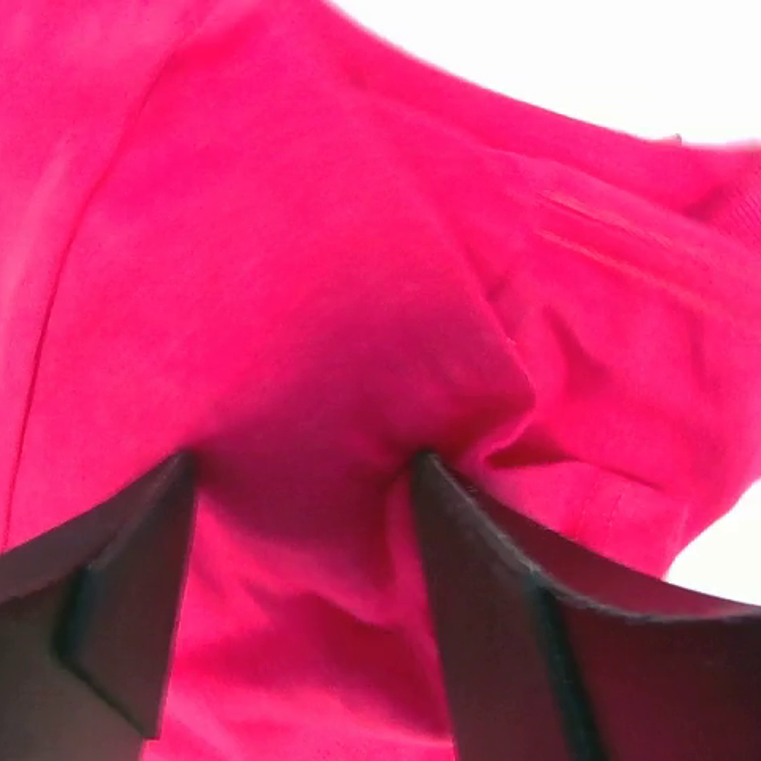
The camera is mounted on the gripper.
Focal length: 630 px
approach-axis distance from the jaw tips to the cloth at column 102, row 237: 1.3 in
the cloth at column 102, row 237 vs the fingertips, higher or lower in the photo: higher
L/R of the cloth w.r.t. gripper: left
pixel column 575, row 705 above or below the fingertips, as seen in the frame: below
